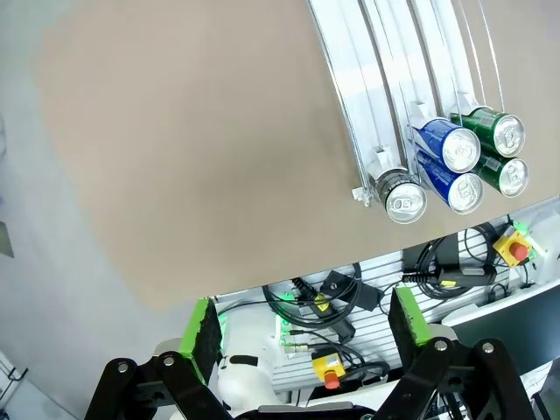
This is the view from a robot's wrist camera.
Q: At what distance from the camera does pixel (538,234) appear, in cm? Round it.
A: Somewhere near 61 cm.
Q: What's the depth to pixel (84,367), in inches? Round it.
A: Roughly 84 in.
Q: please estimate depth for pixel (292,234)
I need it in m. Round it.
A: Roughly 0.52 m.
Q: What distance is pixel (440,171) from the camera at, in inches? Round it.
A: It's 14 in away.
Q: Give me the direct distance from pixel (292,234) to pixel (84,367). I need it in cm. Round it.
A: Somewhere around 266 cm.
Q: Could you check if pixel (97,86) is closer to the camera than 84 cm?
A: yes
